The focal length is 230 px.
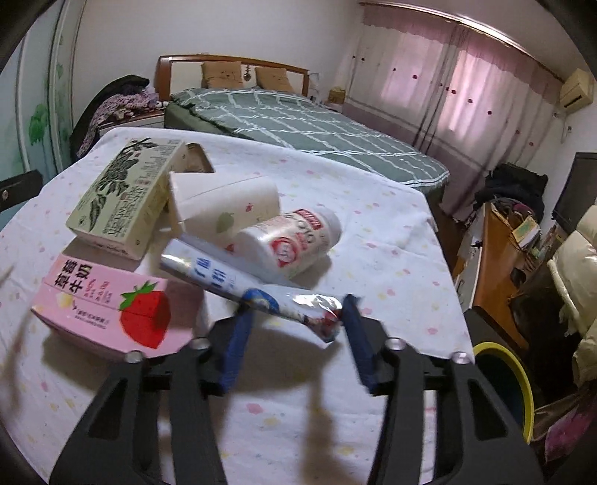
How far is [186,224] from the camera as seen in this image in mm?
138

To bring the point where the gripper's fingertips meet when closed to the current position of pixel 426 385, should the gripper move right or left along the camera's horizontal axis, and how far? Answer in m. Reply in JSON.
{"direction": "right", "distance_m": 0.045}

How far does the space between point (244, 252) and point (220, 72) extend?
7.732ft

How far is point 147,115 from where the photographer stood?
1.34m

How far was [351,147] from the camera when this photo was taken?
47.87 inches

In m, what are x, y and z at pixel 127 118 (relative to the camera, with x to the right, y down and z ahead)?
(-1.329, -0.991, 1.231)

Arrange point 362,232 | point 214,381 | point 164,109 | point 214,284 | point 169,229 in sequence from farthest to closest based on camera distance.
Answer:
point 164,109 > point 362,232 > point 169,229 > point 214,284 > point 214,381

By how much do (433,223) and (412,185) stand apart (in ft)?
2.64

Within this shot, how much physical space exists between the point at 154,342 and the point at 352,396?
0.395 feet

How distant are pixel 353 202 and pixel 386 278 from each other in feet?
0.41

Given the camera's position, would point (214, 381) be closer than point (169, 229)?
Yes

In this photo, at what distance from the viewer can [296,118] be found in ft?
5.12

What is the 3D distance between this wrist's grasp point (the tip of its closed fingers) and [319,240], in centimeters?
5.8

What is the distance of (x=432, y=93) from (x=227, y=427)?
3180mm

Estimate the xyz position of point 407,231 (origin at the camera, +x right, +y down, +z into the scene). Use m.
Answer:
(0.144, -0.016, 0.272)

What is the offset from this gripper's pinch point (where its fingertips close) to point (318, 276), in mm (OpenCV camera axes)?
(17, -9, 63)

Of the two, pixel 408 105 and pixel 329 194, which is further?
pixel 408 105

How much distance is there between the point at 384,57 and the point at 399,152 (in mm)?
1988

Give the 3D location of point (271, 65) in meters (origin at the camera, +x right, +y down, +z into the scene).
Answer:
(-0.293, -2.081, 2.061)

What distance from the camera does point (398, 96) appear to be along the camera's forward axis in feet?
7.64

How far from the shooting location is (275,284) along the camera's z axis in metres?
0.12

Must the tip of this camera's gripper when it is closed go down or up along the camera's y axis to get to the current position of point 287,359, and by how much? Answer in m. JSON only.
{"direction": "down", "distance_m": 0.038}

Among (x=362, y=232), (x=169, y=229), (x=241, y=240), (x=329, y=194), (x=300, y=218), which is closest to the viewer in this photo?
(x=241, y=240)

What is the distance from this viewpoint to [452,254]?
5.714 ft

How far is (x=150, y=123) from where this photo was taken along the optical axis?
1389 millimetres

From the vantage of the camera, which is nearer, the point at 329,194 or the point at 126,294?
the point at 126,294

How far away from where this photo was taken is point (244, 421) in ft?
0.32
